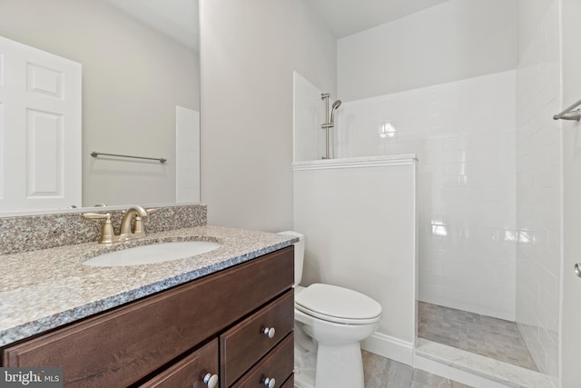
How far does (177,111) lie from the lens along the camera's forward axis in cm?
118

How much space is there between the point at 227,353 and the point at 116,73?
1039 mm

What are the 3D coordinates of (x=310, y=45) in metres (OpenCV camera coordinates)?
(0.18, -1.34, 2.31)

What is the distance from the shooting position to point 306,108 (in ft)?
7.22

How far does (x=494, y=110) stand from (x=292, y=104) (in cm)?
165

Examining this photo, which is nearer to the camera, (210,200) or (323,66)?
(210,200)

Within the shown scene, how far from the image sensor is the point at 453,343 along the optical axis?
1.69 metres

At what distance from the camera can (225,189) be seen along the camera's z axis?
4.68ft

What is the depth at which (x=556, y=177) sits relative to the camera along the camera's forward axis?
1.22m

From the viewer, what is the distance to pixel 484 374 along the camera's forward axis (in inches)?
54.5

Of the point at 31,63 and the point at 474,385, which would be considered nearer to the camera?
the point at 31,63

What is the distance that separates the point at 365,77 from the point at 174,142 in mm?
2240

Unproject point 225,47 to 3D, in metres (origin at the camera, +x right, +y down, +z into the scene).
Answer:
(-0.36, -0.82, 1.44)

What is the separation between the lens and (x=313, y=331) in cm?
131

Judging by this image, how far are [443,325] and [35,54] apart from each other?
2.65m

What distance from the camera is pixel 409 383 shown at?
1420mm

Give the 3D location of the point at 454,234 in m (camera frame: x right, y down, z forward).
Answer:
(1.43, 0.36, 2.23)

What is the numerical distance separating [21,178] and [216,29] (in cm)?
112

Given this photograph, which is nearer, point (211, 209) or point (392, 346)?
point (211, 209)

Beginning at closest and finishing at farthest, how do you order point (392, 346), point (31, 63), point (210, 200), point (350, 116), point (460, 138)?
point (31, 63) → point (210, 200) → point (392, 346) → point (460, 138) → point (350, 116)

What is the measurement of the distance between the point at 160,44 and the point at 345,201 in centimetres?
137

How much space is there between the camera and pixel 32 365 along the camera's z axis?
36cm

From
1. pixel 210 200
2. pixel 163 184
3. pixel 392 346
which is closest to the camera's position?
pixel 163 184
